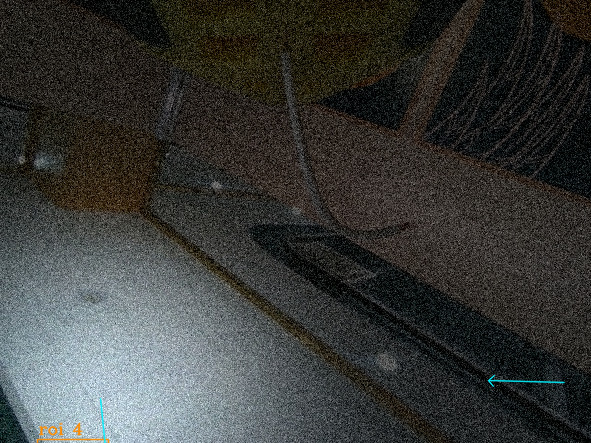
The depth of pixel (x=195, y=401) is 5 ft.
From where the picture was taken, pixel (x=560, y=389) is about 11 ft away.
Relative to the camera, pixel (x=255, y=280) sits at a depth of 10 ft.
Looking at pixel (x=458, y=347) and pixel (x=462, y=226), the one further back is pixel (x=458, y=347).
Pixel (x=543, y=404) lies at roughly 10 ft from the camera.
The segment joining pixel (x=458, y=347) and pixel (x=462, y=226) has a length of 12 ft.
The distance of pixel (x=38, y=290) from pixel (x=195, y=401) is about 3 ft.
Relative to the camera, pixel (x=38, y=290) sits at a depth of 6 ft.
